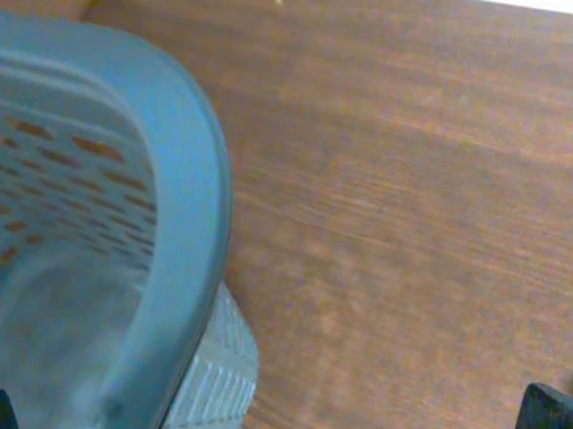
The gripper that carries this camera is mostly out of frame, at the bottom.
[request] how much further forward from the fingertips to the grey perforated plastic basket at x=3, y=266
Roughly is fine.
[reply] 280 millimetres
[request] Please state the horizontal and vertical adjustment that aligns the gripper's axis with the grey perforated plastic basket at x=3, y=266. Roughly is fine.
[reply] 214 millimetres to the left, 127 millimetres down
